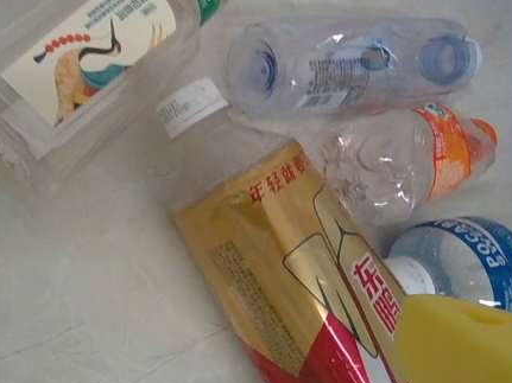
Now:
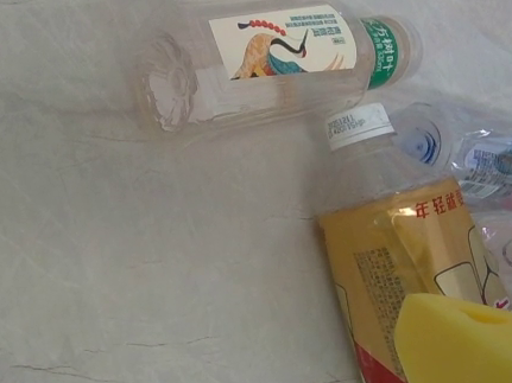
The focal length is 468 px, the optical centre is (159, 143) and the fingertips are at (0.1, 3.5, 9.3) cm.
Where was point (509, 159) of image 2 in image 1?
[348, 62]
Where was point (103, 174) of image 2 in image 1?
out of view
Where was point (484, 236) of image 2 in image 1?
[338, 146]
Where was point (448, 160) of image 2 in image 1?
[285, 80]
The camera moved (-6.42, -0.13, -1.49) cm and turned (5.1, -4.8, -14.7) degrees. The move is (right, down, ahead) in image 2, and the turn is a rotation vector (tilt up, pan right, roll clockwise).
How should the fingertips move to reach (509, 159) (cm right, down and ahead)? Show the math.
Match in image 1: (348, 62)
Lens distortion: small
Without the rotation = (348, 62) rotated by (-5.1, 4.8, 14.7) degrees = (403, 159)
Shift in x = 403 − 509 = -106 px
Pixels from centre = 403 − 159 = 244 px
Depth = (focal length × move right − pixels from centre × move ahead) ÷ shift = (468 × (-6.42) − 244 × (-1.49)) ÷ (-106) = (-3004.56 − (-363.56)) ÷ (-106) = -2641 ÷ (-106) = 24.9 cm
Right of the camera ≈ 18.9 cm
Down from the camera ≈ 0.8 cm
Offset = (right, down, depth) − fingertips = (18.9, 0.8, 24.9) − (0.1, 3.5, 9.3) = (18.8, -2.7, 15.6) cm
Between the fingers? no
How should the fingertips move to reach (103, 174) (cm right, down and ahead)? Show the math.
Match in image 1: out of view, so can't triangulate
Depth by eye ≈ 20.8 cm
Right of the camera = (x − centre x) × depth ÷ focal length = (103 − 159) × 20.8 ÷ 468 = -2.5 cm
Down from the camera = (y − centre y) × depth ÷ focal length = (174 − 143) × 20.8 ÷ 468 = 1.4 cm
Offset = (right, down, depth) − fingertips = (-2.5, 1.4, 20.8) − (0.1, 3.5, 9.3) = (-2.6, -2.1, 11.5) cm
Between the fingers? no
